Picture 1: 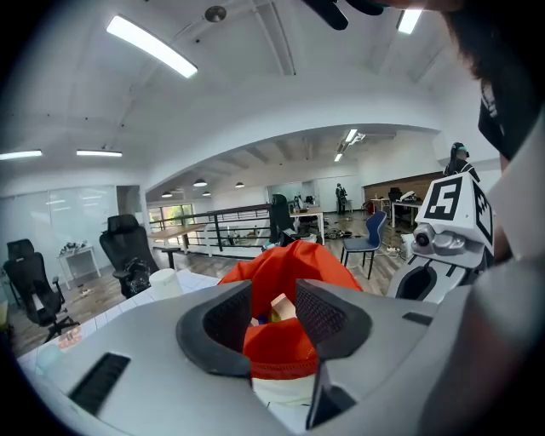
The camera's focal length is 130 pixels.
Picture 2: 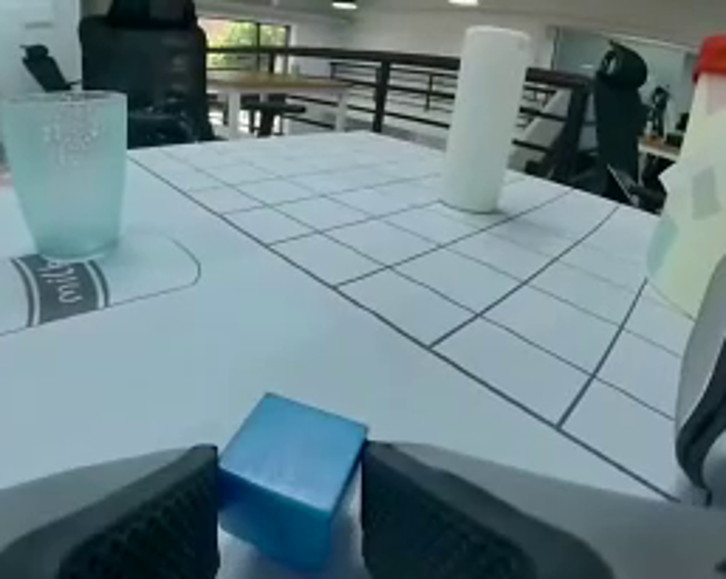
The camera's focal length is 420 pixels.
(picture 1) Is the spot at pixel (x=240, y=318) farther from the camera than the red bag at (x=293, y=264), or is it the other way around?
the red bag at (x=293, y=264)
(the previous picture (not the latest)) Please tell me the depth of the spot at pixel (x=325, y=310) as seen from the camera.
0.07 meters
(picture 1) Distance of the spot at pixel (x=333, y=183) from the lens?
5.28 meters
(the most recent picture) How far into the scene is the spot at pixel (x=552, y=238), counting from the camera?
0.36 meters
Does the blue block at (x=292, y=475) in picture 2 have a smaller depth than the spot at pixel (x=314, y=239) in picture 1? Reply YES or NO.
YES
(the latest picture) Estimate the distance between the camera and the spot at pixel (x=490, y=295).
0.25 meters
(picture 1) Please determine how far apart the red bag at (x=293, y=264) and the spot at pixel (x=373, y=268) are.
2.31 meters
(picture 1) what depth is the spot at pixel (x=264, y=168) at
5.06 meters
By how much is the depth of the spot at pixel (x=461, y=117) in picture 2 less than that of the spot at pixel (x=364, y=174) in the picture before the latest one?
4.41 meters
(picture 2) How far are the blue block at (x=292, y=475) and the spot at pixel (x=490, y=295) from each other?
0.18 meters
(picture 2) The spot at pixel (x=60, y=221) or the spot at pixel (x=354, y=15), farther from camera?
the spot at pixel (x=354, y=15)
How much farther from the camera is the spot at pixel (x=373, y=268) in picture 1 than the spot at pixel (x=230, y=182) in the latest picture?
1.33 meters
